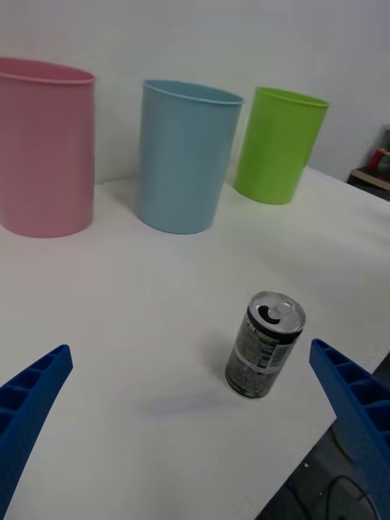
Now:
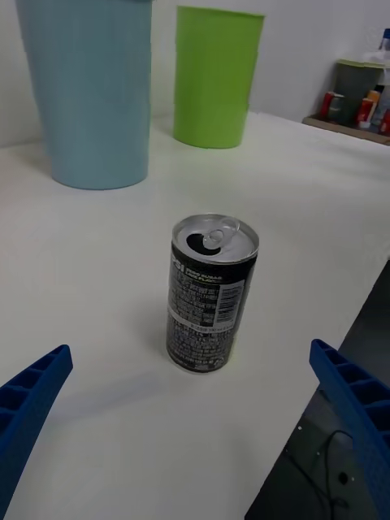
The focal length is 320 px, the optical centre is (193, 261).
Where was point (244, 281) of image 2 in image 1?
[291, 344]
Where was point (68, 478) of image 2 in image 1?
[162, 449]
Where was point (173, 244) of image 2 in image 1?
[249, 311]
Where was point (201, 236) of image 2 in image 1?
[267, 307]
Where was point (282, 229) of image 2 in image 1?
[319, 291]
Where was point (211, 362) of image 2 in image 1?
[257, 392]
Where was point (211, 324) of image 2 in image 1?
[265, 367]
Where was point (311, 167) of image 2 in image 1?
[352, 234]
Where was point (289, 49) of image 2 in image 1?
[347, 111]
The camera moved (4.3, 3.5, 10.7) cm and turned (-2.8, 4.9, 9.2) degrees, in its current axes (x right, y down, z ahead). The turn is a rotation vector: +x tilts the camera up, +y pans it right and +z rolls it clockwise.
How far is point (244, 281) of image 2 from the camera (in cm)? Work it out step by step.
Match in image 1: (291, 344)
Lens distortion: small
With the camera's turn undone = (291, 344) rotated by (2.8, -4.9, -9.2) degrees = (271, 312)
Parallax in y = 312 - 281 = 31 px
Pixels from centre = 312 - 261 = 51 px
Depth = (focal length · move down - pixels from centre · move ahead) / parallax = (320 · 3.5 - 51 · 10.7) / 31 = (1120 - 545.7) / 31 = 574.3 / 31 = 18.5 cm
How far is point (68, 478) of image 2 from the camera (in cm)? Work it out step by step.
Match in image 1: (162, 449)
Lens distortion: small
With the camera's turn undone = (162, 449) rotated by (2.8, -4.9, -9.2) degrees = (164, 435)
Parallax in x = 164 - 68 = 96 px
Pixels from centre = 164 - 193 = -29 px
Depth = (focal length · move right - pixels from centre · move ahead) / parallax = (320 · 4.3 - (-29) · 10.7) / 96 = (1376 - (-310.3)) / 96 = 1686.3 / 96 = 17.6 cm
